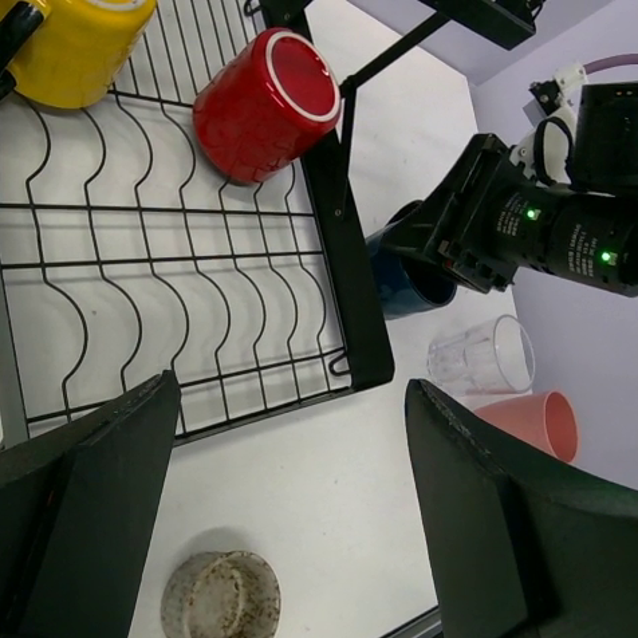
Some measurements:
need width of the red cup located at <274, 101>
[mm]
Approximately 113 mm.
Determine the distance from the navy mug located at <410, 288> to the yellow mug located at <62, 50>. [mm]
They're about 306 mm apart.
